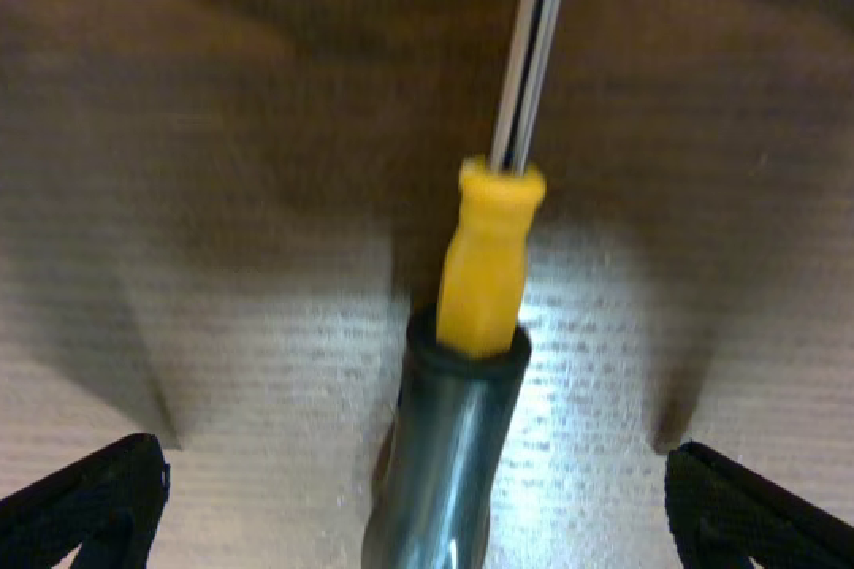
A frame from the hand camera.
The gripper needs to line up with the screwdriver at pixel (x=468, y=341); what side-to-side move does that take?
right by 8 millimeters
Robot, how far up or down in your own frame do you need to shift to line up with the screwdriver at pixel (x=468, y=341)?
up by 34 millimeters
